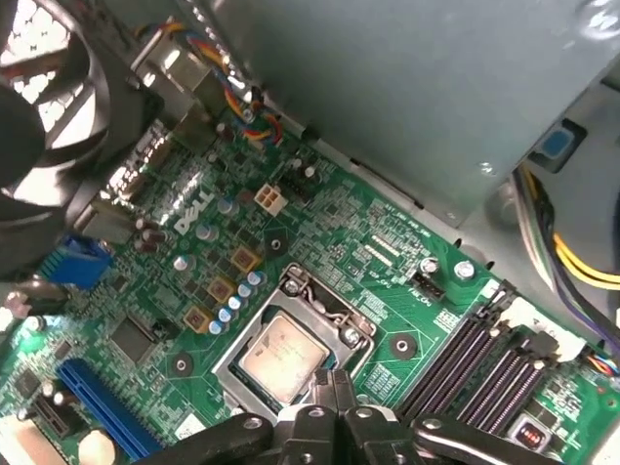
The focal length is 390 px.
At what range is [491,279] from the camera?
169 mm

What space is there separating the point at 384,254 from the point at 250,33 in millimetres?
109

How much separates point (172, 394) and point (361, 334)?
3.85 inches

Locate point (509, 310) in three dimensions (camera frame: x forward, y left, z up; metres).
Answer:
(0.153, -0.079, -0.031)

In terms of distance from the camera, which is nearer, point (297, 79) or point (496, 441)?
point (496, 441)

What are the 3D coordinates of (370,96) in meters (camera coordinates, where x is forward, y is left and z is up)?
(0.123, -0.019, 0.043)

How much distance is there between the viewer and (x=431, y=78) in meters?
0.091

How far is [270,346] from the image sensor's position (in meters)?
0.176

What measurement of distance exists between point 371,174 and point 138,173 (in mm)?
123

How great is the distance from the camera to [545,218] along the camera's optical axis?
15.2 cm

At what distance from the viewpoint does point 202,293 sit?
0.628 feet

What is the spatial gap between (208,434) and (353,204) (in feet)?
0.398

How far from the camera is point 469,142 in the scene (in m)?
0.105

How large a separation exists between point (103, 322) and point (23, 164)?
105 mm

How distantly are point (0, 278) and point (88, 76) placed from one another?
8.1 centimetres

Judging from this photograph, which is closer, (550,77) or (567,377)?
(550,77)

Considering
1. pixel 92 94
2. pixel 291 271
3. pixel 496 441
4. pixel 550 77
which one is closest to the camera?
pixel 550 77

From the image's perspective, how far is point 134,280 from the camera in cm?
20.1

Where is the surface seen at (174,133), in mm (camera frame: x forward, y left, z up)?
(181, 64, 47)

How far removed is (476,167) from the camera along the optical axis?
114 millimetres

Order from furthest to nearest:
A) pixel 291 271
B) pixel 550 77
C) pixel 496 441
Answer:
pixel 291 271 → pixel 496 441 → pixel 550 77

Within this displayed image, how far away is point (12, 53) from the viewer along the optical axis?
0.130 metres

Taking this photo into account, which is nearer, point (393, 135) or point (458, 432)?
point (458, 432)
